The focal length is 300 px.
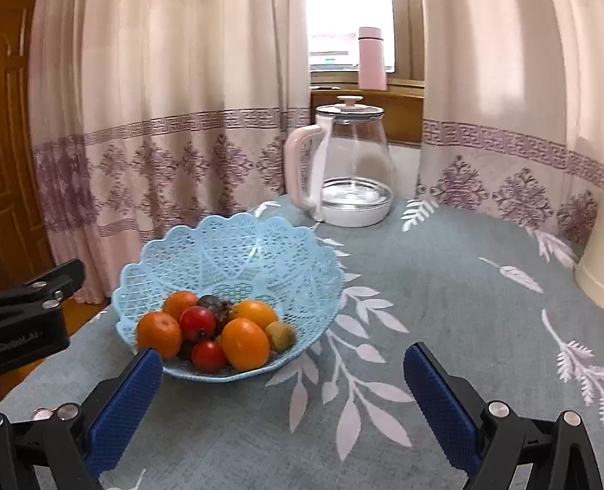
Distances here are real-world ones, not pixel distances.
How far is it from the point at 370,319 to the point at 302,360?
8.6cm

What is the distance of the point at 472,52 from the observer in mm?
441

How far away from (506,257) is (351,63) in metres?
0.656

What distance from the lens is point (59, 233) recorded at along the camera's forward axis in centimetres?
114.3

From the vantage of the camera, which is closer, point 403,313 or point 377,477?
point 377,477

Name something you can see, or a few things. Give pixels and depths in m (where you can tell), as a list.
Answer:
- pink bottle (372,58): 0.580 m
- glass kettle (350,168)
- dark fruit (215,305)
- blue lattice basket (237,251): 0.355 m
- table (458,300): 0.314 m
- small green-brown fruit (281,336): 0.236 m

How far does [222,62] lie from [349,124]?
444mm

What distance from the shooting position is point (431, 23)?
16.50 inches

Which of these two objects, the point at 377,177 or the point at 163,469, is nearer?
the point at 163,469

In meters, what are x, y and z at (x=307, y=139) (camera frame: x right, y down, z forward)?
(0.010, -0.154, 0.423)

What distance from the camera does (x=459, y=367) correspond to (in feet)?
0.766

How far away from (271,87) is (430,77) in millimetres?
351

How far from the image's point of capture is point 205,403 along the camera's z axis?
20.5 cm

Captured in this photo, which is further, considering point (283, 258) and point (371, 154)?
point (371, 154)

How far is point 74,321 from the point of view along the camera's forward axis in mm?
1212

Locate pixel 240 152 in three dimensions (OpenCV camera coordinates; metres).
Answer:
(-0.151, -0.233, 0.723)

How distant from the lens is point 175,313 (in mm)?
257

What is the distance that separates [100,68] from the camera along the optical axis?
0.817 m
